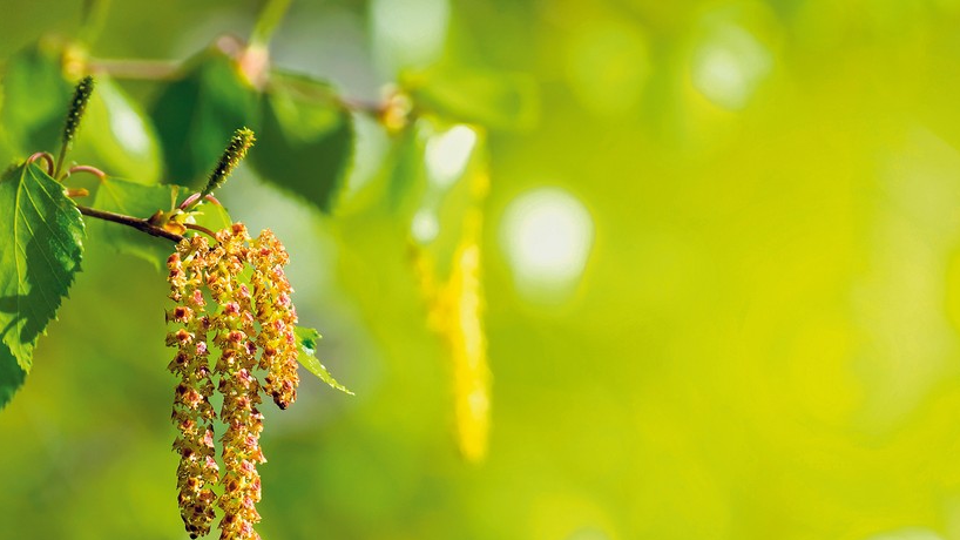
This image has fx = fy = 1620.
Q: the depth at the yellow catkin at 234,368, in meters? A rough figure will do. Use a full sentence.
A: The estimated depth of the yellow catkin at 234,368 from the camera is 0.22 meters.
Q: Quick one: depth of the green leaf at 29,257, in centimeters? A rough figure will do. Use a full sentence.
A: Relative to the camera, the green leaf at 29,257 sits at a depth of 23 centimeters.
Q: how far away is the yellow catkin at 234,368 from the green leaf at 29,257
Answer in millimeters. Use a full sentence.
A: The estimated distance from the yellow catkin at 234,368 to the green leaf at 29,257 is 36 millimeters.
